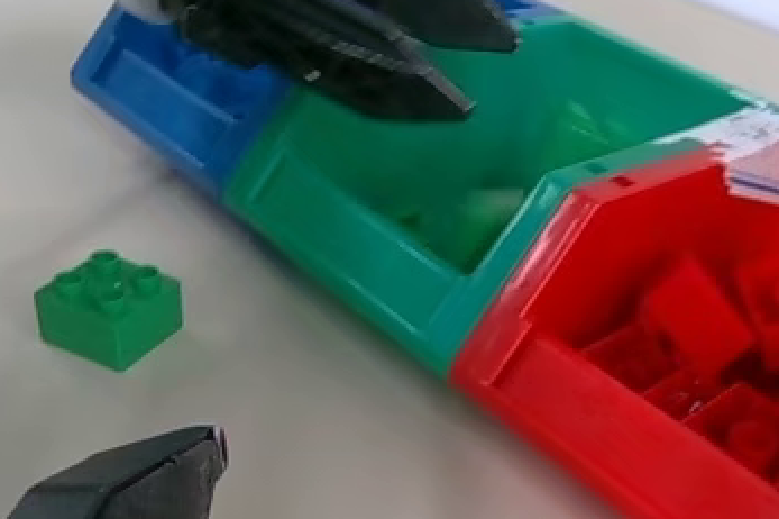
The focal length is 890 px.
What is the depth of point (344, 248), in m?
0.282
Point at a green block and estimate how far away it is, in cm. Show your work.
Position in the image: (108, 311)
Edge pixels: (89, 357), (127, 261)
Apparent span = sqrt((127 - 89)^2 + (357 - 261)^2) = 103 px
Physical span ≈ 3.4 cm
Distance from the camera = focal length * physical span / apparent span = 890 * 3.4 / 103 = 29.4 cm
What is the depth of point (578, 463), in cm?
23.5
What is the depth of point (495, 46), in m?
0.301
